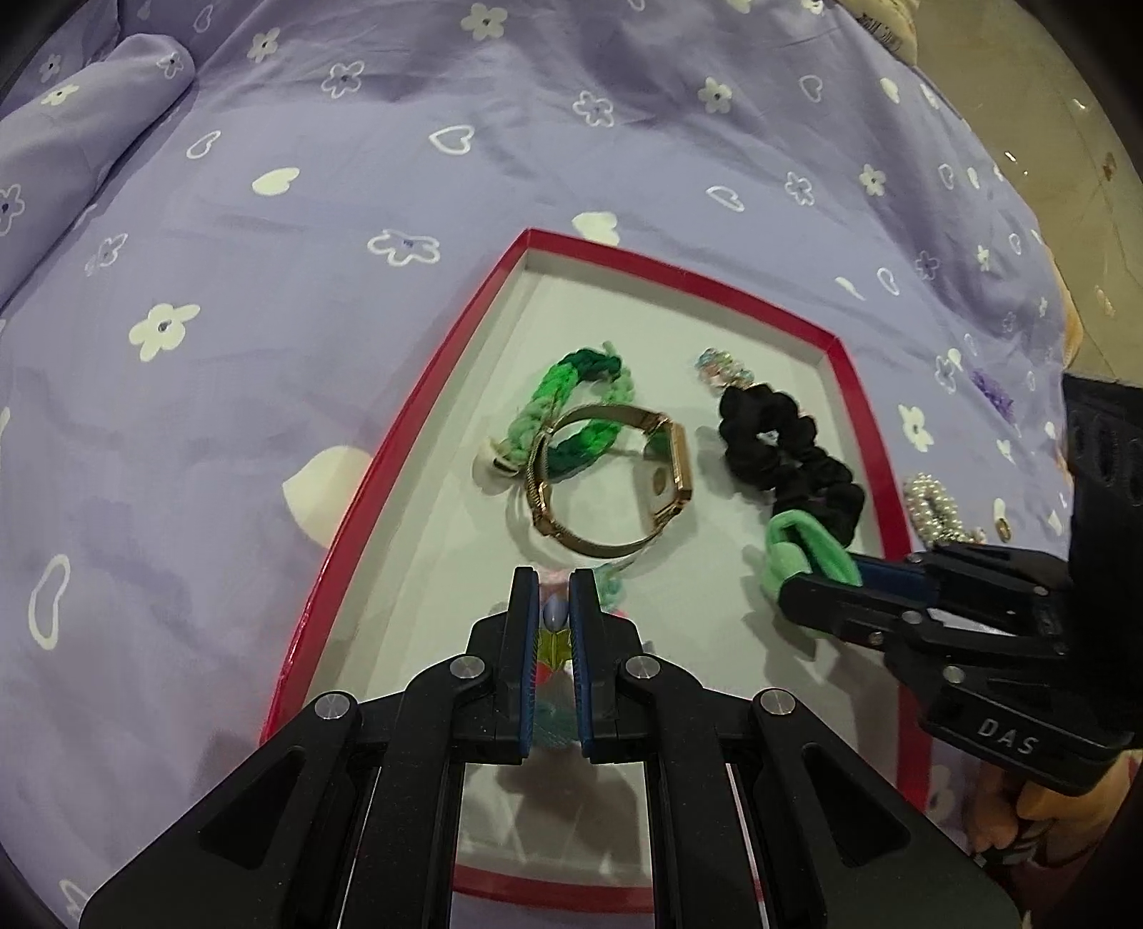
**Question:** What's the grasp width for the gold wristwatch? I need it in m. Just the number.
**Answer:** 0.057

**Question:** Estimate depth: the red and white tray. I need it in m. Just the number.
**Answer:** 0.140

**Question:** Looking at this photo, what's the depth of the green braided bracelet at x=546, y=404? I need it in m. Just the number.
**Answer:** 0.166

